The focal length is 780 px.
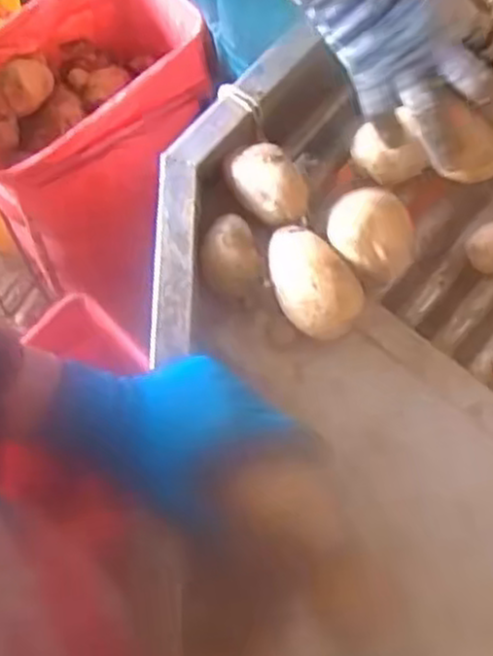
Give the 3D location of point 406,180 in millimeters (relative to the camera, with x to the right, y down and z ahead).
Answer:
(125, -116, 599)

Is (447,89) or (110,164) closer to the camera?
(447,89)

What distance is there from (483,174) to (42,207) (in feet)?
1.594

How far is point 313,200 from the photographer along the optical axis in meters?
0.615

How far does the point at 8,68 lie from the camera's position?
873mm

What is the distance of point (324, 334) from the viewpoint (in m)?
0.542

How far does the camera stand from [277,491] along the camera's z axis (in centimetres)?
46.9

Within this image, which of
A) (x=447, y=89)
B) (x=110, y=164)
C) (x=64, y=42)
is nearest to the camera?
(x=447, y=89)

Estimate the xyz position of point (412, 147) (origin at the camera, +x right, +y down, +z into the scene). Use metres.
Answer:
(0.119, -0.130, 0.548)

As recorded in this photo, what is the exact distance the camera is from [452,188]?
0.589 m

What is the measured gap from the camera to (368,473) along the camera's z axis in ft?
1.786

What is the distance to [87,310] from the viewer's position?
0.696m

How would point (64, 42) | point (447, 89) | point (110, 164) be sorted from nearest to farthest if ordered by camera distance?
point (447, 89) < point (110, 164) < point (64, 42)

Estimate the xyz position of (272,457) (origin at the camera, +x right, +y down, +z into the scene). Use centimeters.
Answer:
(1.5, 7.5, 46.9)

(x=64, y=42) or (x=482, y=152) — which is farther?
(x=64, y=42)

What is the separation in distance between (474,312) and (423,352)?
51 millimetres

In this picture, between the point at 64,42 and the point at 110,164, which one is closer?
the point at 110,164

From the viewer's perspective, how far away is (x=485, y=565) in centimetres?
52.0

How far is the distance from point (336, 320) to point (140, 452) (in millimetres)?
157

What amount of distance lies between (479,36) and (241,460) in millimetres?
307

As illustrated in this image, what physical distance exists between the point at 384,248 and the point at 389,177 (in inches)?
2.97

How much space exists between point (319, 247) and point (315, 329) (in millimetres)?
57

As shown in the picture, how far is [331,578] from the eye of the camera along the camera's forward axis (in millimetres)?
529
